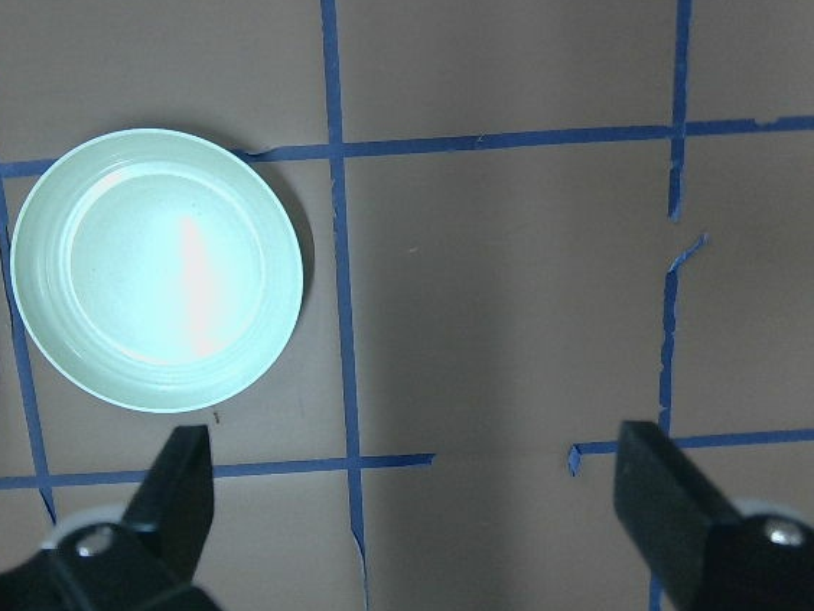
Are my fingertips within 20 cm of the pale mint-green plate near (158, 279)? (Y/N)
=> N
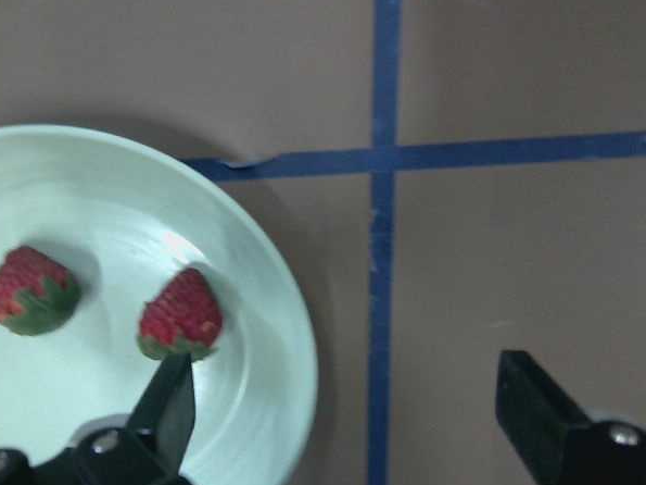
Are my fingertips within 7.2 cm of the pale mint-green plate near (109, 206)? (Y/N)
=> N
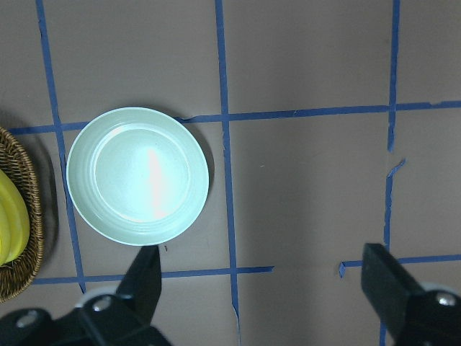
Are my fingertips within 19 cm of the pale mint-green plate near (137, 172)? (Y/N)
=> N
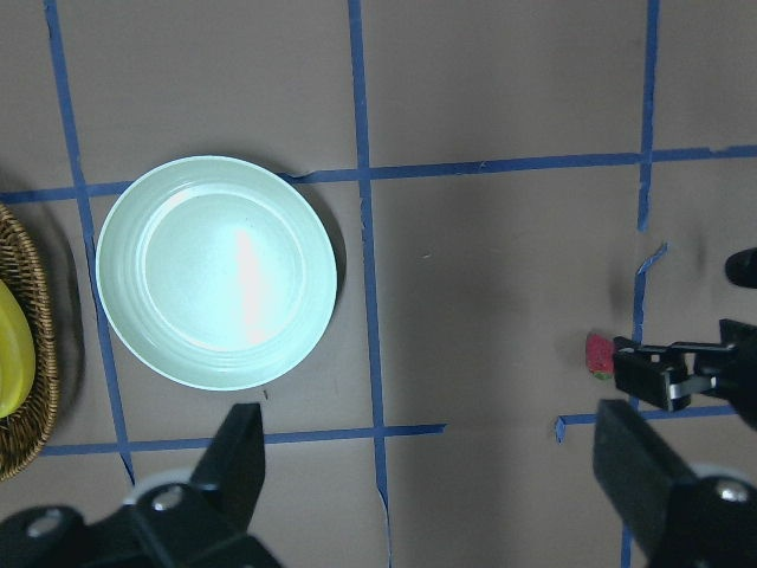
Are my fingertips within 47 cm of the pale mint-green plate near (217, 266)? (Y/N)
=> Y
